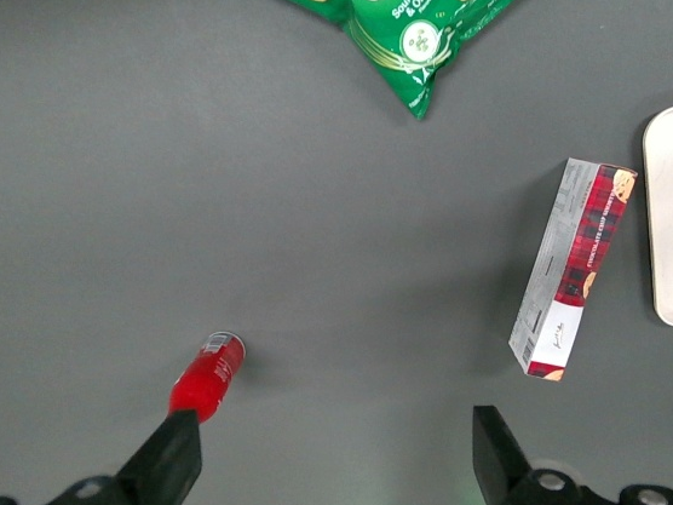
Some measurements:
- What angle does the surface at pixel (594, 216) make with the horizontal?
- 3°
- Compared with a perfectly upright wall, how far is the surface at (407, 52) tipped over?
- 67°
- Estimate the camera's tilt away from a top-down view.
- 15°
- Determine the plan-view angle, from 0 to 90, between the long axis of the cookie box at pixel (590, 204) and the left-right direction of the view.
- 78°
